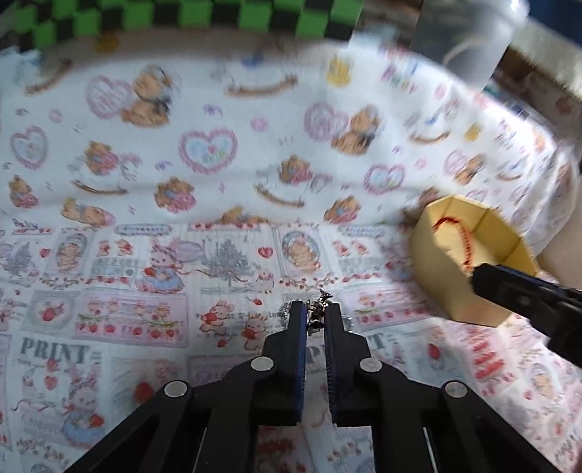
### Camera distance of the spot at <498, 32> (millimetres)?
approx. 130 millimetres

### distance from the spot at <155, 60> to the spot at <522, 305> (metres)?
approx. 0.224 metres

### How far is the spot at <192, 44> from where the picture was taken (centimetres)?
approx. 11.1 centimetres

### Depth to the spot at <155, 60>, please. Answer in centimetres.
approx. 11.2 centimetres

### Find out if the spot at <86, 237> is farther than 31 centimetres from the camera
no

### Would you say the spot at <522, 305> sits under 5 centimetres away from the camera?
no

